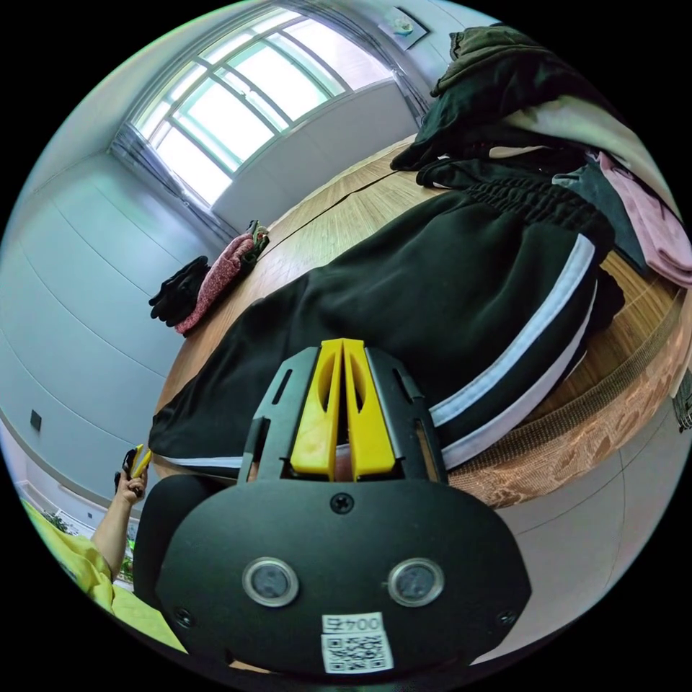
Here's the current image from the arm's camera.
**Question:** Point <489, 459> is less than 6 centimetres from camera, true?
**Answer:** no

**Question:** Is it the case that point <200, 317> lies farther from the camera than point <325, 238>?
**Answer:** yes

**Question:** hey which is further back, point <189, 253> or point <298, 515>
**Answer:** point <189, 253>

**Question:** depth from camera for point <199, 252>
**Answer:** 228.4 centimetres

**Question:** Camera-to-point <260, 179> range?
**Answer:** 187.9 centimetres

